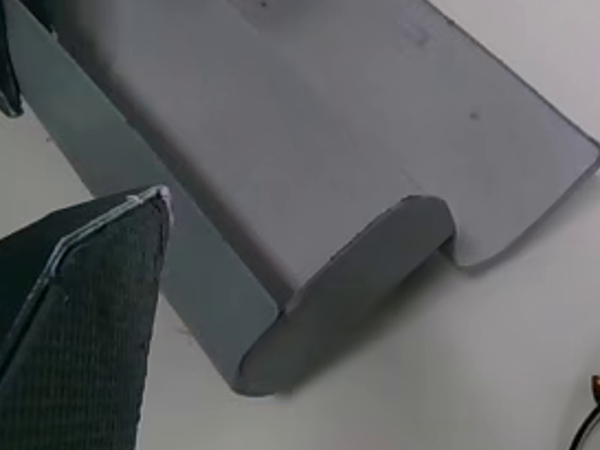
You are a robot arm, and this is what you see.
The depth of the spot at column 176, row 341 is 214 mm.
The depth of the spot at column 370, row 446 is 198 mm.
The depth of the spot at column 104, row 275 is 84 mm.
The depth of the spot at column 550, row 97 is 276 mm.
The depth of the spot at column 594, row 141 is 252 mm.
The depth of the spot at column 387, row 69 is 268 mm.
